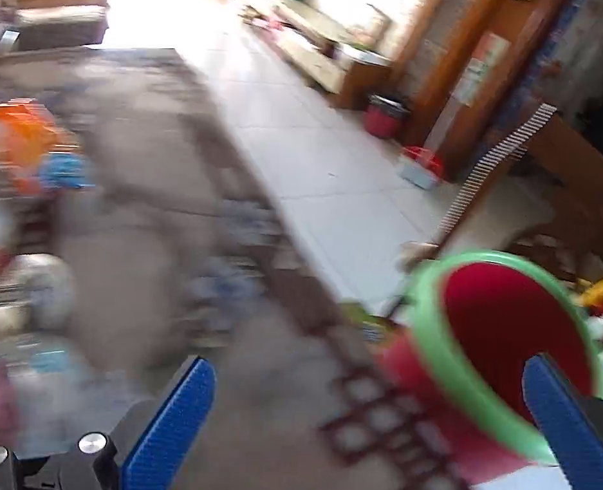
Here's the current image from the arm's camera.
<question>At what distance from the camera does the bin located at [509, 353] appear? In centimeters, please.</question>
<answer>Around 44.0 cm.</answer>
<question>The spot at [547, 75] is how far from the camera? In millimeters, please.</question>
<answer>That's 2098 mm.</answer>
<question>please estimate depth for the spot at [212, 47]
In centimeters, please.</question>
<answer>Roughly 278.8 cm from the viewpoint.</answer>
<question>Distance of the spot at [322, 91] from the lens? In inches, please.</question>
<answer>109.5 in from the camera.</answer>
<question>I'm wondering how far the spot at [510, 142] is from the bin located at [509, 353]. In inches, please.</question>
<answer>My estimate is 14.6 in.</answer>
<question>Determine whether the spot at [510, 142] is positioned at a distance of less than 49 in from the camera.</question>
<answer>yes</answer>
